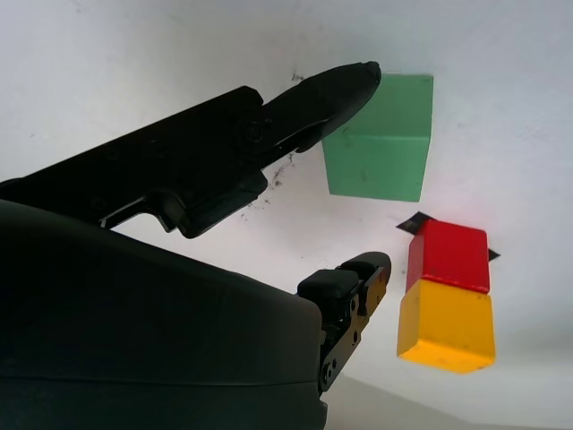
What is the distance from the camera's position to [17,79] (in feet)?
0.847

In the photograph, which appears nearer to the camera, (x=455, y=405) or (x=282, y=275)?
(x=282, y=275)

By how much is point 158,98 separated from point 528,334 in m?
0.436

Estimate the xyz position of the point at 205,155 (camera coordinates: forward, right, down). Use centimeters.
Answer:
(8.3, -2.1, -1.4)

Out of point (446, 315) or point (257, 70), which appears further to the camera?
point (446, 315)

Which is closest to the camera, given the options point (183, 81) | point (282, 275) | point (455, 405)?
point (183, 81)

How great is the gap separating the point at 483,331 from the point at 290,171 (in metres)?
0.169

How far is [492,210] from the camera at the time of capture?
0.794 feet

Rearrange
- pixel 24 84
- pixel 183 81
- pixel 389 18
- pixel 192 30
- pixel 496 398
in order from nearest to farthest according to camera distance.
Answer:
pixel 389 18
pixel 192 30
pixel 183 81
pixel 24 84
pixel 496 398

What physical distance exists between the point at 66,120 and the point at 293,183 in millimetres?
192

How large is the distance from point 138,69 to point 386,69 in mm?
153

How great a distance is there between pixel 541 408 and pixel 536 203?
58.8 cm

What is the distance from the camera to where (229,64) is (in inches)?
7.91

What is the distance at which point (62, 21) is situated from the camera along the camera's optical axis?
20.6 centimetres

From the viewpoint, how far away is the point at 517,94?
0.171m

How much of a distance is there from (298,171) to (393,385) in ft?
2.212

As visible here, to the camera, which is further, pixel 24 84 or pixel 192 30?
pixel 24 84

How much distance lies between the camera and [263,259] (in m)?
0.403

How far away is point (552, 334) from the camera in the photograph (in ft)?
1.217

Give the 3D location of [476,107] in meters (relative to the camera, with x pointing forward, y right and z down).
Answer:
(0.182, 0.095, -0.057)

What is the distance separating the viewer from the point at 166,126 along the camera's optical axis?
0.261ft

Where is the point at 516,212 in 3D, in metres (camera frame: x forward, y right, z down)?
(0.238, 0.152, -0.002)

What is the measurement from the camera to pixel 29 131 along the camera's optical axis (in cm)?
30.9
